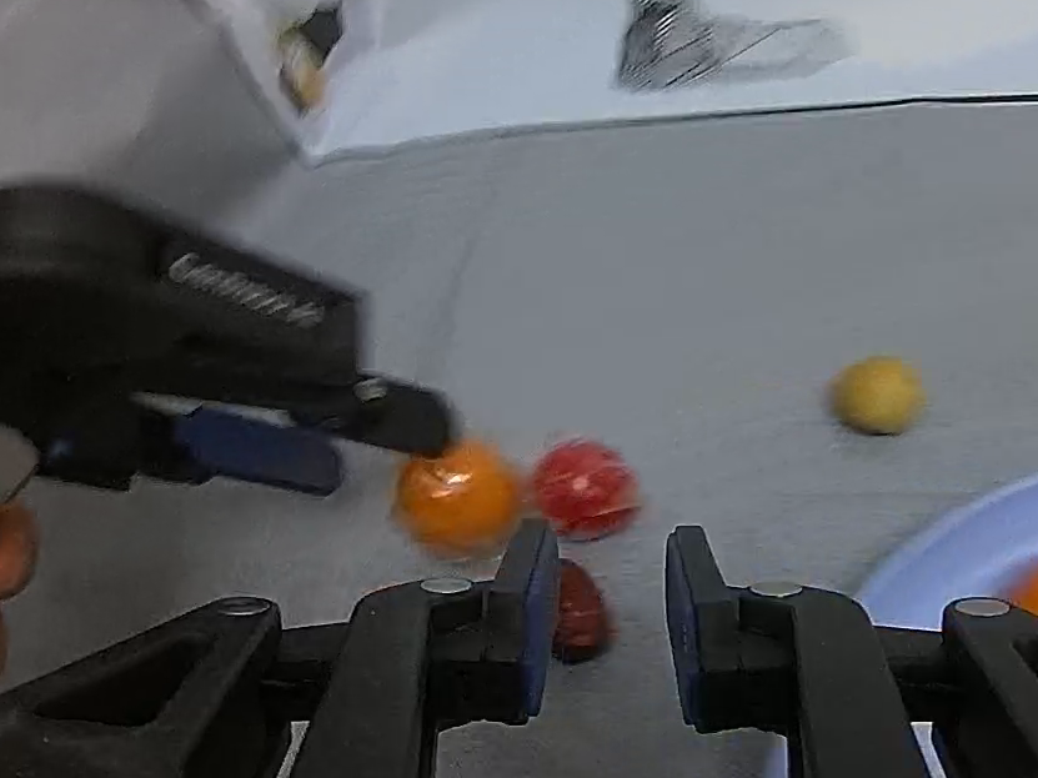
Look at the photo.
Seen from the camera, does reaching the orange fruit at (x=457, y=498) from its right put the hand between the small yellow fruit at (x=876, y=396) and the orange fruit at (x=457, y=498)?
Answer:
yes
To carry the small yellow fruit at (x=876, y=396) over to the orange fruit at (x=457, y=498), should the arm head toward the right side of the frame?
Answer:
no
